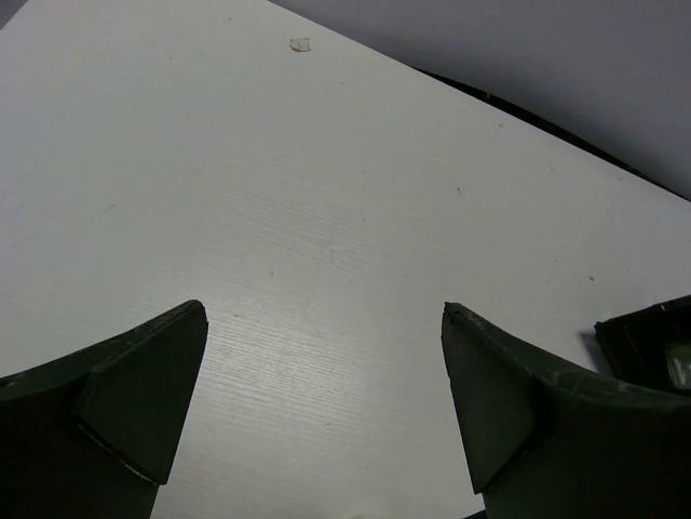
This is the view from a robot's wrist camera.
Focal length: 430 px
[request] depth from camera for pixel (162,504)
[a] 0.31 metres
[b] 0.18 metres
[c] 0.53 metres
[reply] a
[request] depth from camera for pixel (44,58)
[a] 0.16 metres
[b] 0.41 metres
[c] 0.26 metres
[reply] b
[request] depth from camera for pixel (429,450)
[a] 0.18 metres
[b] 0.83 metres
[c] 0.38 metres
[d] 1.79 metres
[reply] c
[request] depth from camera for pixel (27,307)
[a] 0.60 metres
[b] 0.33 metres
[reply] b
